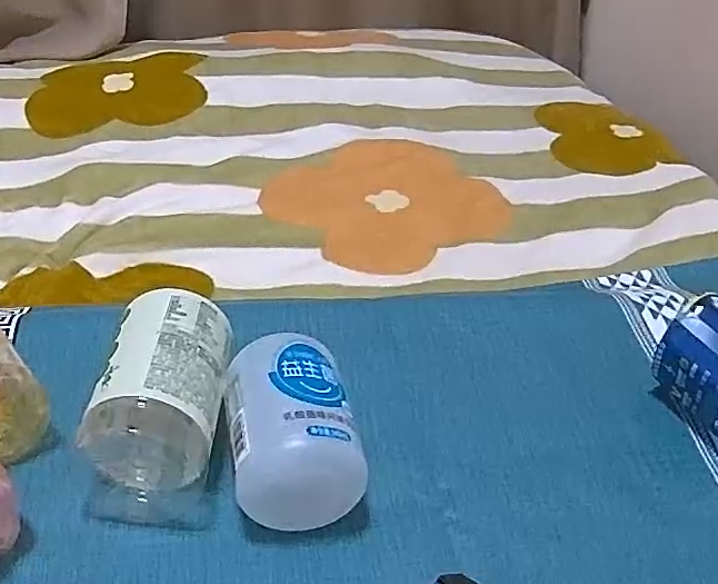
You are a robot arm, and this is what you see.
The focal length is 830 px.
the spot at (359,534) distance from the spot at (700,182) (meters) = 0.820
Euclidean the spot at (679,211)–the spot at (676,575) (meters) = 0.660
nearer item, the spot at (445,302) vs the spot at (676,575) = spot at (676,575)
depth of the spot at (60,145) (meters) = 1.053
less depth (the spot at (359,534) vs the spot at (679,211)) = spot at (359,534)
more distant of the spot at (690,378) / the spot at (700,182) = spot at (700,182)
